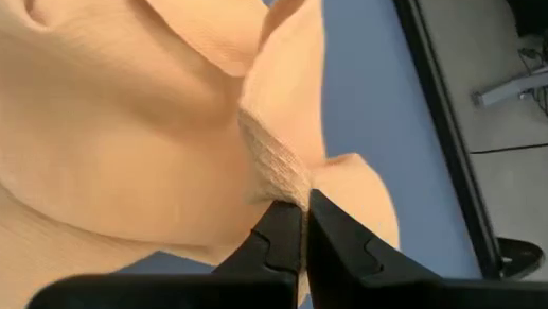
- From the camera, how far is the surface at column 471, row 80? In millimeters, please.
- About 1775 mm
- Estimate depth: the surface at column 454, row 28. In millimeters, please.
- About 1746 mm
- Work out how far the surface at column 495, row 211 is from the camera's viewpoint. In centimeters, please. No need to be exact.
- About 178 cm
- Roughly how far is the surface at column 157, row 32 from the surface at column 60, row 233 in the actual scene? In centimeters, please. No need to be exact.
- About 14 cm
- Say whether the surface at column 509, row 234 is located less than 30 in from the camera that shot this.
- No
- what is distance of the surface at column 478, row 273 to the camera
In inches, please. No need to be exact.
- About 16 in
